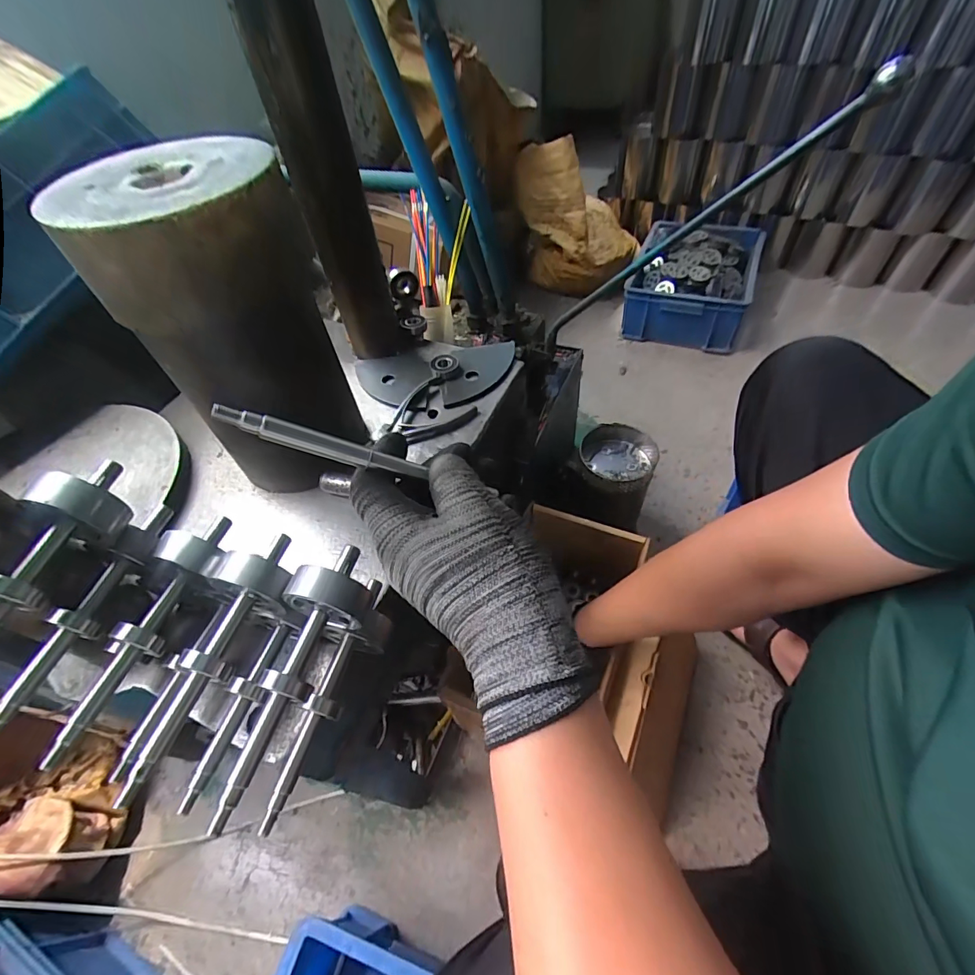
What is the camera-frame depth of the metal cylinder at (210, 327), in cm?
38.8
